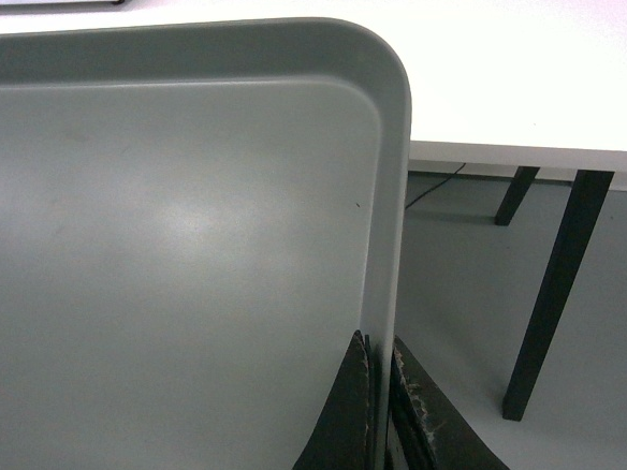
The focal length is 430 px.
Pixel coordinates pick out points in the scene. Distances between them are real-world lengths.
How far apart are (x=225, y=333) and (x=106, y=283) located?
0.133ft

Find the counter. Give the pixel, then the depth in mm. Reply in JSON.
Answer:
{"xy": [514, 83], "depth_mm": 390}

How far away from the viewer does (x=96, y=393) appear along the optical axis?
0.112 meters

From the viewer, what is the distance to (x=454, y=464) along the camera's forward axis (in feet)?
0.202

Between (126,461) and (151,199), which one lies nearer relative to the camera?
(126,461)

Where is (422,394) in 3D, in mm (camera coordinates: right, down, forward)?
(20, 29, 75)

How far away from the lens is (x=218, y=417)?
103 mm

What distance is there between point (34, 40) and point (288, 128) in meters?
0.097

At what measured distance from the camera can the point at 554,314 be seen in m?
0.711

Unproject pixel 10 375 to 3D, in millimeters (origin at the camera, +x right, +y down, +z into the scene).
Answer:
(-84, 39, 120)

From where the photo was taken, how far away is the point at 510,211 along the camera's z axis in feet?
3.784

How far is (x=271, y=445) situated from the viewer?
3.89 inches

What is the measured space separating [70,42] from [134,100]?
0.091 ft

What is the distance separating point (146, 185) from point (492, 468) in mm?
122

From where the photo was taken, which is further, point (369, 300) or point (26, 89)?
point (26, 89)

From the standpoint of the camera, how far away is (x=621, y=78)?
37.7 cm

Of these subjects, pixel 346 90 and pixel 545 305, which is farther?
pixel 545 305

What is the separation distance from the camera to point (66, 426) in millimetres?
110
